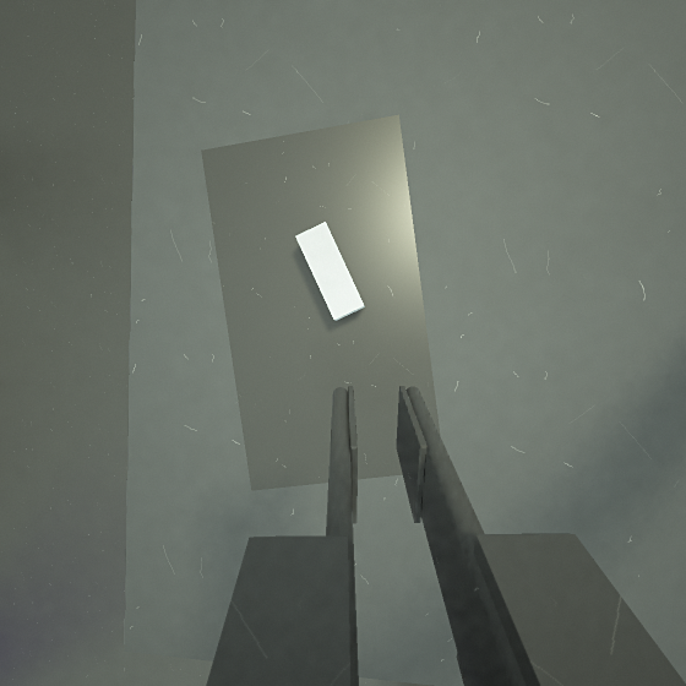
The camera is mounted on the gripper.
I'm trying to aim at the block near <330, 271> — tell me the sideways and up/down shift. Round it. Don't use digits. left by two centimetres and up by one centimetre
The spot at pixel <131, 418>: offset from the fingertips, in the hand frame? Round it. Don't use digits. left by twenty-four centimetres, down by fifteen centimetres and forward by twenty-four centimetres
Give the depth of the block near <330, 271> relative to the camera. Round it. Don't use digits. thirty-three centimetres
